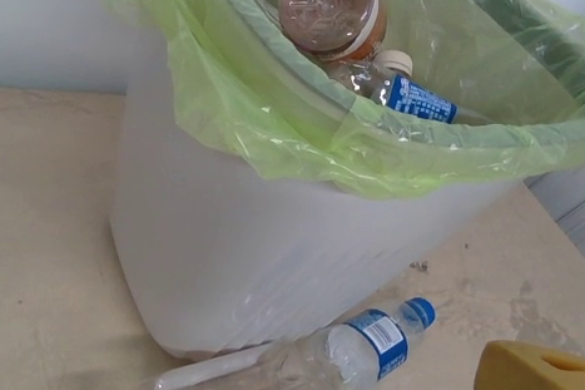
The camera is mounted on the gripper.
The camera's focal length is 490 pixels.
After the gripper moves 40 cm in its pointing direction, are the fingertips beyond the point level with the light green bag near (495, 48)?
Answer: Yes.
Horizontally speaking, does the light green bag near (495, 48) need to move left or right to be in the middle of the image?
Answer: Left.
